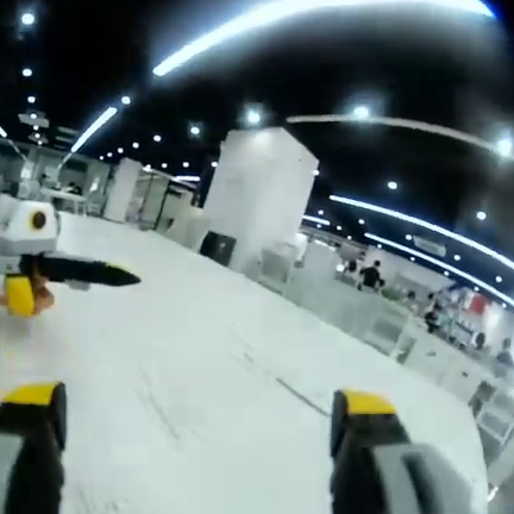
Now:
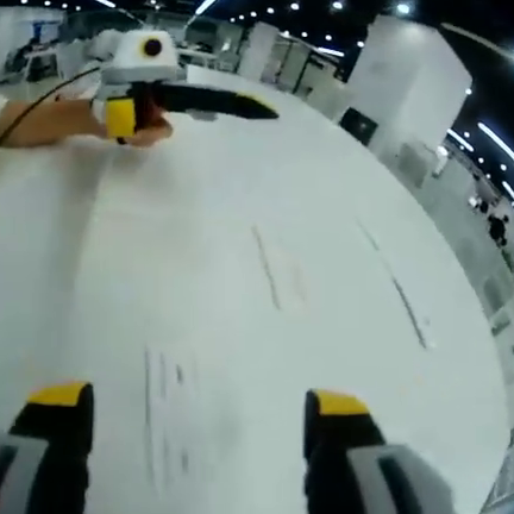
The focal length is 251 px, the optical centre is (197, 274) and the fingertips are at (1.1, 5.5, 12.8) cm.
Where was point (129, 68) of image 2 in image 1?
[19, 240]
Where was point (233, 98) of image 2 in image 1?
[103, 268]
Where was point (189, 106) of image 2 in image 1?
[67, 277]
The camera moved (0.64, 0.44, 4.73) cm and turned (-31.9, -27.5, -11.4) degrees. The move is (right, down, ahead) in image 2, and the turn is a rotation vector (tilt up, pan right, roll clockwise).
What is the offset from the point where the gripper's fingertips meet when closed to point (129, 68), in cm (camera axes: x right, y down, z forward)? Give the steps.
Match in image 1: (19, 240)
Lens distortion: too large to triangulate
Estimated depth ≈ 17.2 cm
Right of the camera ≈ -6.5 cm
Down from the camera ≈ -19.7 cm
Offset = (right, down, depth) - fingertips = (-6.5, -19.7, 17.2) - (1.1, 5.5, 12.8) = (-7.6, -25.2, 4.4) cm
Is that point where the fingertips would close? no
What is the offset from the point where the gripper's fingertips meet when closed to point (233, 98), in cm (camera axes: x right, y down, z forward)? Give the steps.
Match in image 1: (103, 268)
Lens distortion: too large to triangulate
Estimated depth ≈ 21.2 cm
Right of the camera ≈ 3.8 cm
Down from the camera ≈ -18.4 cm
Offset = (right, down, depth) - fingertips = (3.8, -18.4, 21.2) - (1.1, 5.5, 12.8) = (2.7, -23.9, 8.4) cm
Is that point where the fingertips would close? no
